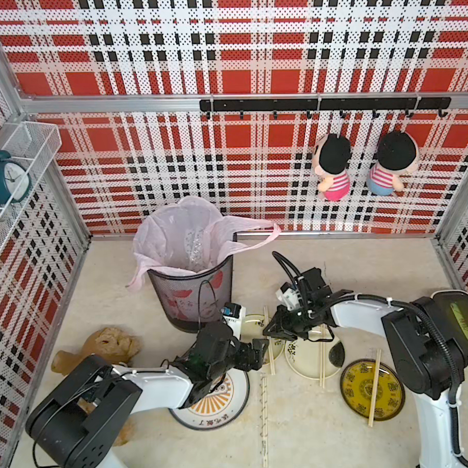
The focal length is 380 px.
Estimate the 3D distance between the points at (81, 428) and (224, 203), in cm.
86.2
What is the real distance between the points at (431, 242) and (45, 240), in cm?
117.3
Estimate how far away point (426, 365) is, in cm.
55.6
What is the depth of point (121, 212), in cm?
121.7
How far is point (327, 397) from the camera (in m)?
0.90
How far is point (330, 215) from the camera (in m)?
1.26
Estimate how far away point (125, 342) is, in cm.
93.2
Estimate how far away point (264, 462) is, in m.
0.81
